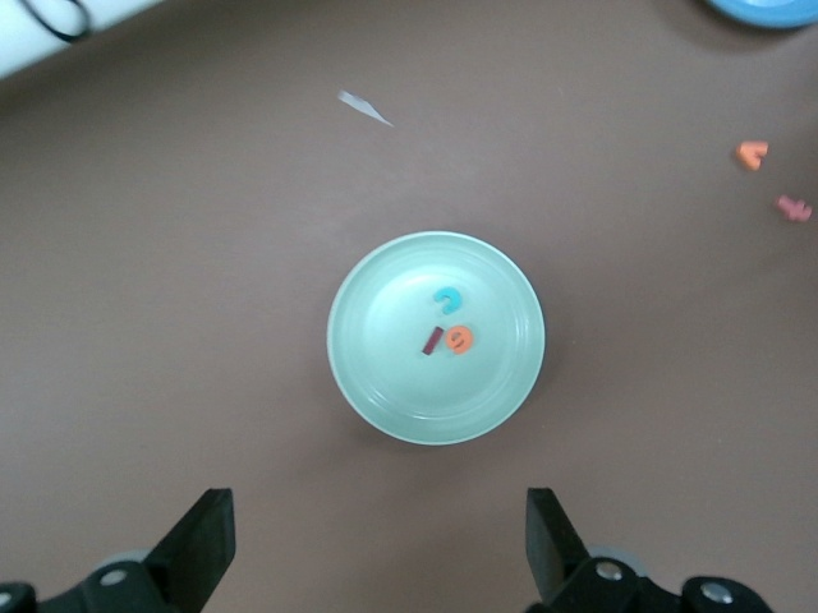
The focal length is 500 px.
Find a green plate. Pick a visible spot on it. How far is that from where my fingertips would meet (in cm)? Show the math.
Where the fingertips would meet: pixel (381, 499), depth ≈ 16.4 cm
Green plate: pixel (439, 396), depth ≈ 47.3 cm
Ahead = object depth - fingertip depth = 47.3 - 16.4 = 30.9 cm
Right of the fingertips ≈ 3.5 cm
Down from the fingertips ≈ 1.8 cm
Distance = √(ahead² + right² + down²) = √(30.9² + 3.5² + 1.8²) = 31.1 cm
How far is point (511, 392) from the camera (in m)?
0.46
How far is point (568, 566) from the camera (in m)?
0.11
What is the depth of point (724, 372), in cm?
48.1
